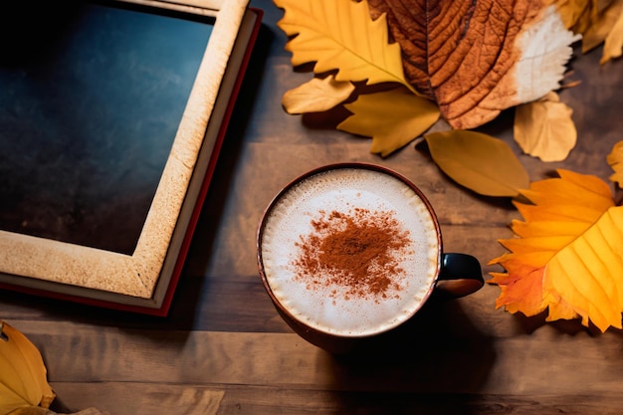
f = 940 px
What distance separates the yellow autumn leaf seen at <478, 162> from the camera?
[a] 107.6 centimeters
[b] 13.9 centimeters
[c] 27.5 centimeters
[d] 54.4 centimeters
d
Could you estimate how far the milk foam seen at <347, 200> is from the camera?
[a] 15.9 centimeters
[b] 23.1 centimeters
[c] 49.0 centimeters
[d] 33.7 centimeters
c
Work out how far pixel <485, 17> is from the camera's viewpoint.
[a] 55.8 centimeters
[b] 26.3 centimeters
a
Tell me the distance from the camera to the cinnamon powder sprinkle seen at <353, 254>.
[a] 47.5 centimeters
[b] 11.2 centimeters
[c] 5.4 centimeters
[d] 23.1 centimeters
a
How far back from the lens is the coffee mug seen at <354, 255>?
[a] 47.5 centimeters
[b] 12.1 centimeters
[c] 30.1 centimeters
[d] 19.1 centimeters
a
